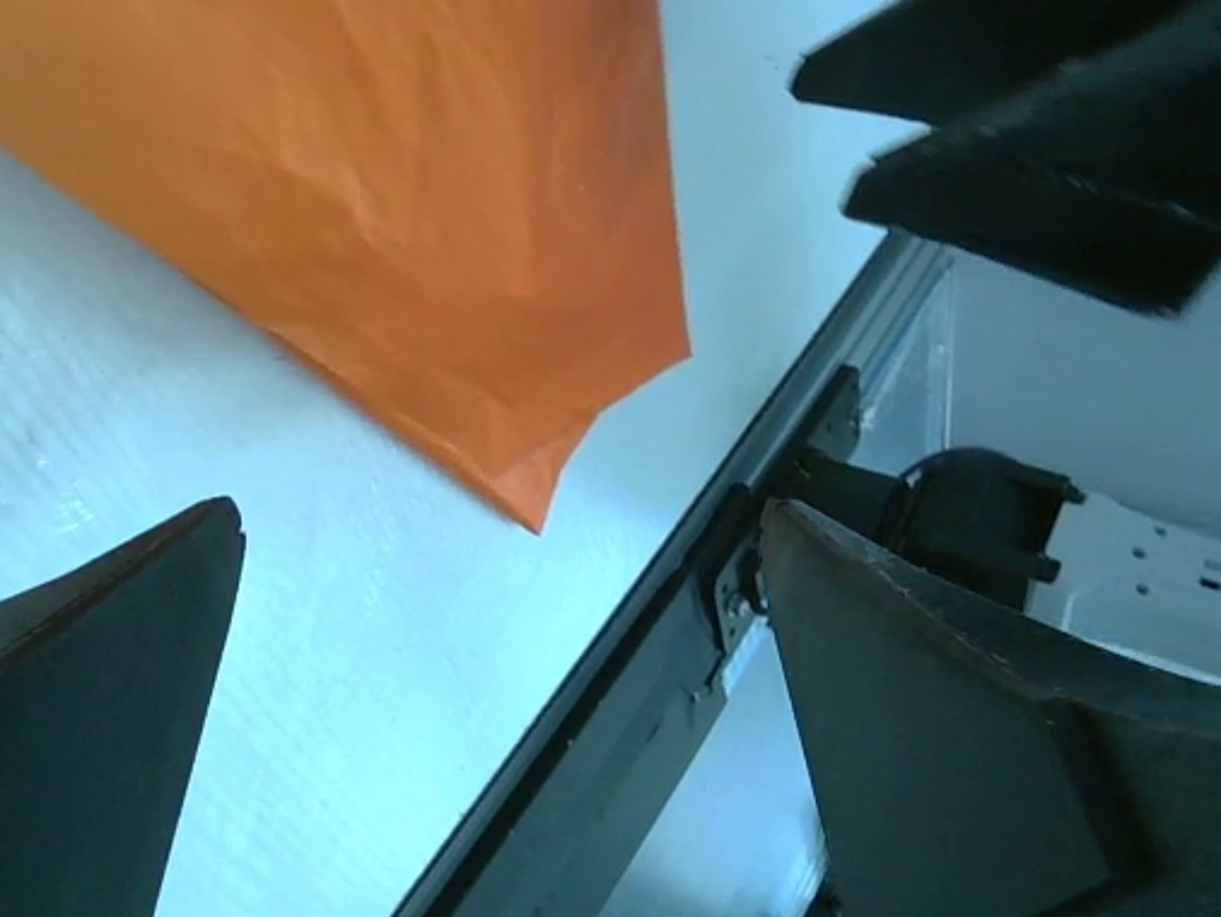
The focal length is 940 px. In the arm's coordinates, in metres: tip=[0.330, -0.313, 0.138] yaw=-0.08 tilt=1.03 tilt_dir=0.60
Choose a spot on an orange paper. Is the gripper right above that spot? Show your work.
Orange paper: pixel (339, 56)
Where the gripper would land: (94, 405)
Error right in the image ≈ 0.079 m
Error up in the image ≈ 0.080 m
Image right, in the arm's axes = (cos(yaw), sin(yaw)) = (cos(-0.08), sin(-0.08)) = (0.997, -0.080)
Image up, in the arm's axes = (-sin(yaw), cos(yaw)) = (0.080, 0.997)
Move = error right · image right + error up · image up = 0.079 · (0.997, -0.080) + 0.080 · (0.080, 0.997) = (0.085, 0.073) m
New position = tip + move = (0.330, -0.313) + (0.085, 0.073) = (0.415, -0.240) m
Length of the move = √(0.085² + 0.073²) = 0.112 m
Lined up (within 0.02 m)? 0.112 ≥ 0.02, so no
